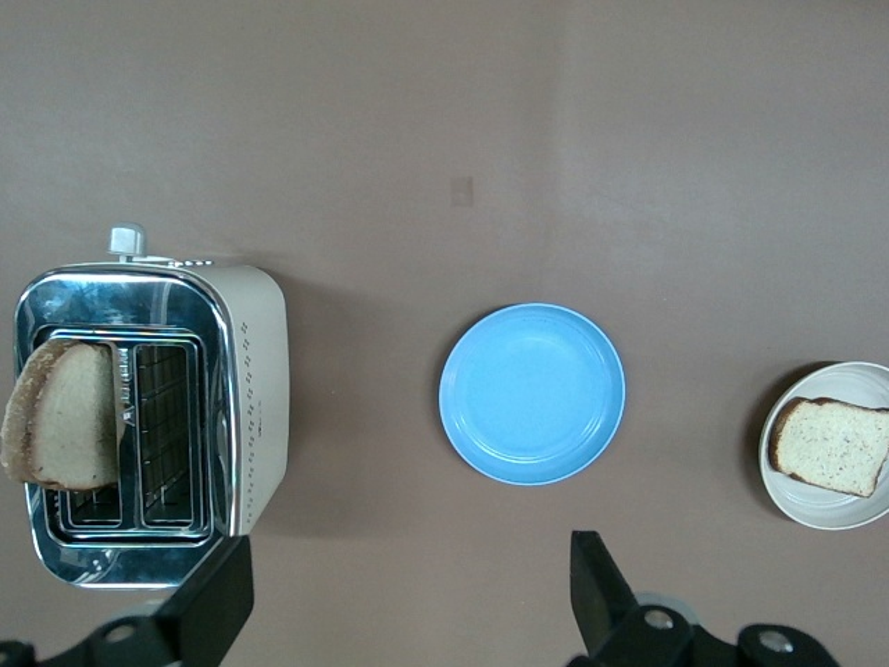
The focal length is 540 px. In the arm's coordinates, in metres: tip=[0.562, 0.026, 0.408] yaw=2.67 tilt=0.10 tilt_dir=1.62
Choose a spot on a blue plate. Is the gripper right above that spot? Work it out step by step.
Blue plate: pixel (532, 392)
Spot straight below the gripper: (420, 331)
Offset right in the picture ~ 0.119 m
Offset up in the picture ~ -0.068 m
Picture right, in the arm's axes = (cos(yaw), sin(yaw)) = (cos(2.67), sin(2.67)) = (-0.891, 0.454)
Picture up, in the arm's axes = (-sin(yaw), cos(yaw)) = (-0.454, -0.891)
Move = offset right * picture right + offset up * picture up = 0.119 * (-0.891, 0.454) + (-0.068) * (-0.454, -0.891) = (-0.075, 0.115) m
Target = tip + move = (0.562, 0.026) + (-0.075, 0.115) = (0.487, 0.141) m
Distance to move = sqrt((-0.075)**2 + 0.115**2) = 0.137 m
Lined up (within 0.02 m)? 0.137 >= 0.02, so no
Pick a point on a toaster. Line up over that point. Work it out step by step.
Toaster: pixel (192, 332)
Spot straight below the gripper: (420, 331)
Offset right in the picture ~ -0.160 m
Offset up in the picture ~ 0.033 m
Picture right, in the arm's axes = (cos(yaw), sin(yaw)) = (cos(2.67), sin(2.67)) = (-0.891, 0.454)
Picture up, in the arm's axes = (-sin(yaw), cos(yaw)) = (-0.454, -0.891)
Move = offset right * picture right + offset up * picture up = -0.160 * (-0.891, 0.454) + 0.033 * (-0.454, -0.891) = (0.128, -0.102) m
Target = tip + move = (0.562, 0.026) + (0.128, -0.102) = (0.690, -0.076) m
Distance to move = sqrt(0.128**2 + (-0.102)**2) = 0.164 m
Already lined up (within 0.02 m)? 0.164 >= 0.02, so no
